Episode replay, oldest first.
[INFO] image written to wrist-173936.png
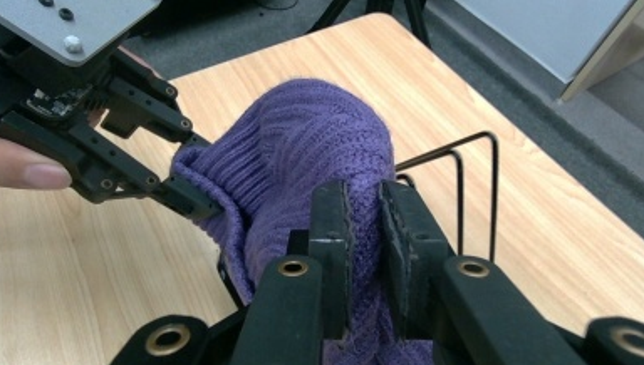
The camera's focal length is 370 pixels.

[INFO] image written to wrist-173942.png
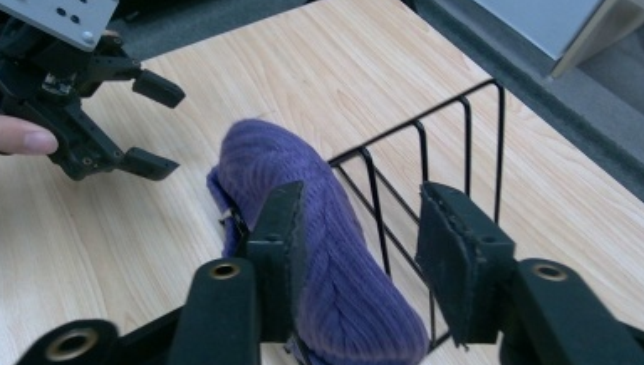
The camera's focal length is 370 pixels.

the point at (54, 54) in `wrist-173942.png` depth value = 239 millimeters.
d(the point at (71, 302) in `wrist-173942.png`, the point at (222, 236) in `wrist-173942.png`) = 127 millimeters.
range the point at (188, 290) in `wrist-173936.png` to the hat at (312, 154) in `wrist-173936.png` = 241 millimeters.
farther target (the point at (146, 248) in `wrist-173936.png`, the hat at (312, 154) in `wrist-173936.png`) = The point at (146, 248) in `wrist-173936.png`.
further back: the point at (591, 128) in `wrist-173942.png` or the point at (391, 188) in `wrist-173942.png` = The point at (591, 128) in `wrist-173942.png`.
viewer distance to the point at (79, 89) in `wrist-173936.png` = 187 millimeters.
